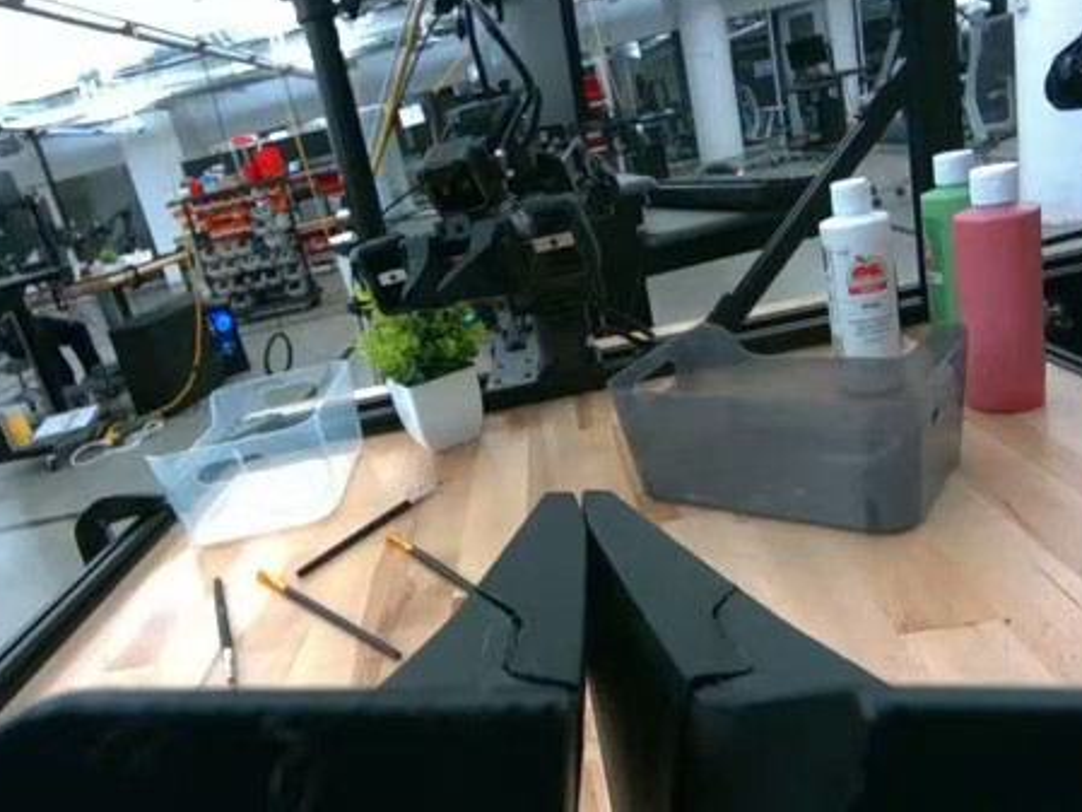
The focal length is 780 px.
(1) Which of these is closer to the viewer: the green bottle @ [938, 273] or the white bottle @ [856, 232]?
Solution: The white bottle
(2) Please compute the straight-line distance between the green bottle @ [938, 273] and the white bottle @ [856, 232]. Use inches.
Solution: 5.6 inches
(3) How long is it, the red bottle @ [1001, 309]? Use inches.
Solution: 6.6 inches
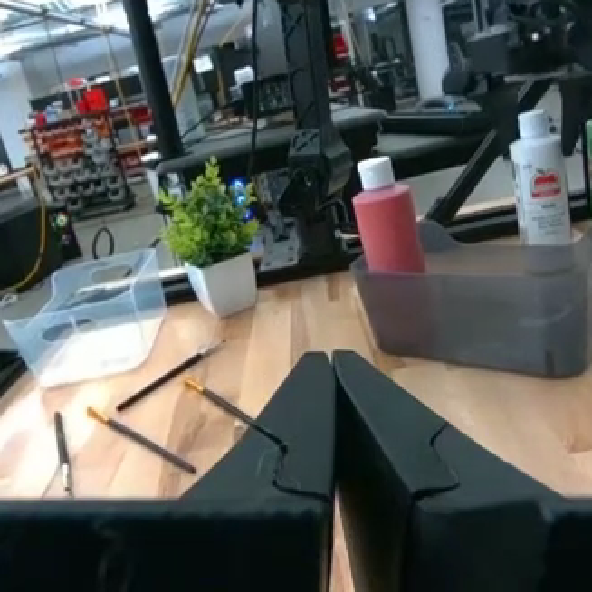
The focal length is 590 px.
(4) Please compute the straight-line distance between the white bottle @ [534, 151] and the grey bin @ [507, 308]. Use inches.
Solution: 5.4 inches
